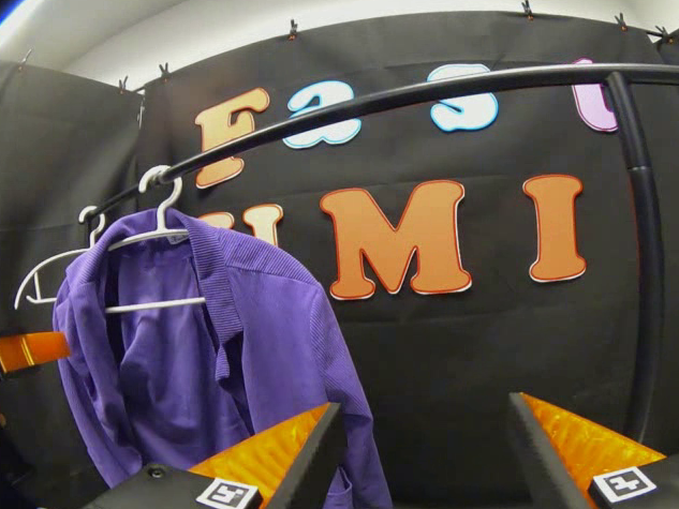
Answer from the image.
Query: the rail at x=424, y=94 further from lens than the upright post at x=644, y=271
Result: Yes
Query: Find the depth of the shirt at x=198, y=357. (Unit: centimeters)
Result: Approximately 43.8 centimeters.
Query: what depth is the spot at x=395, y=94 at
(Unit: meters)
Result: The spot at x=395, y=94 sits about 0.228 meters away.
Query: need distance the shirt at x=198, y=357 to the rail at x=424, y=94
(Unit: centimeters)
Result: It comes to 44.8 centimeters.
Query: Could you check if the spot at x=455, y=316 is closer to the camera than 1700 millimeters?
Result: Yes
